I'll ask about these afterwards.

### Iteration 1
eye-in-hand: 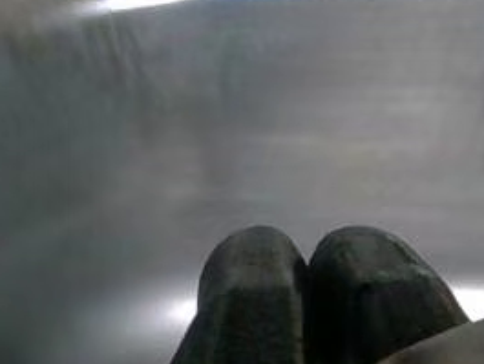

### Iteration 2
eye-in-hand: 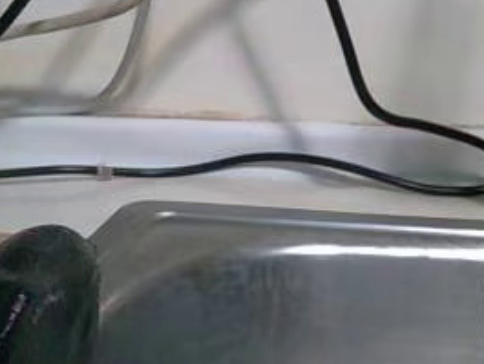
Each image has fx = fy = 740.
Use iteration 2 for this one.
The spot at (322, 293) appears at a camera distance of 0.393 m.
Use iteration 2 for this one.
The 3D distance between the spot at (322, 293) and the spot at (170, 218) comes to 0.095 m.
